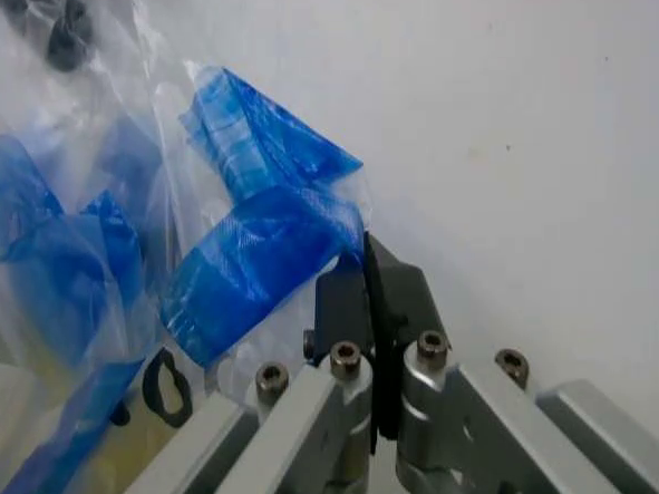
The depth of pixel (494, 137) is 199 mm.
Looking through the camera, pixel (658, 138) is about 198 mm away.
Pixel (274, 197) lies at roughly 124 mm from the camera.
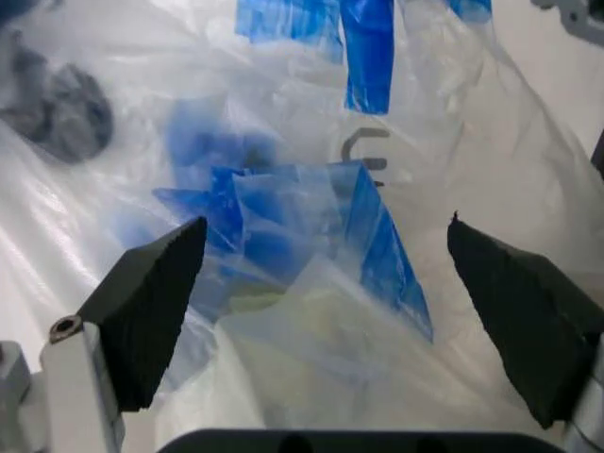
The depth of pixel (137, 283) is 80 mm.
Looking through the camera, pixel (186, 58) is about 173 mm away.
Pixel (100, 27) lies at roughly 156 mm from the camera.
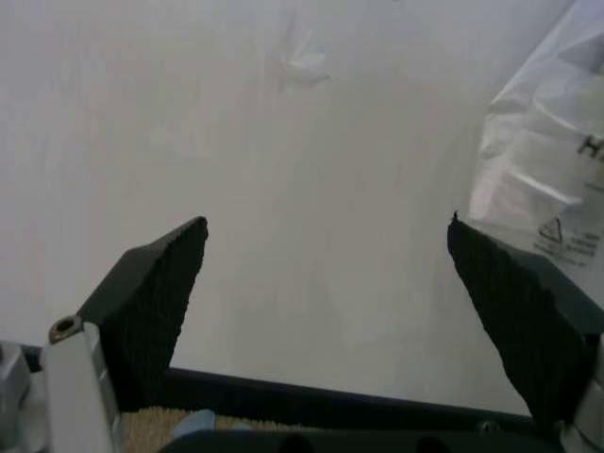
The depth of pixel (40, 235) is 386 mm.
Looking through the camera, pixel (507, 24) is about 349 mm away.
Pixel (119, 227) lies at roughly 387 mm from the camera.
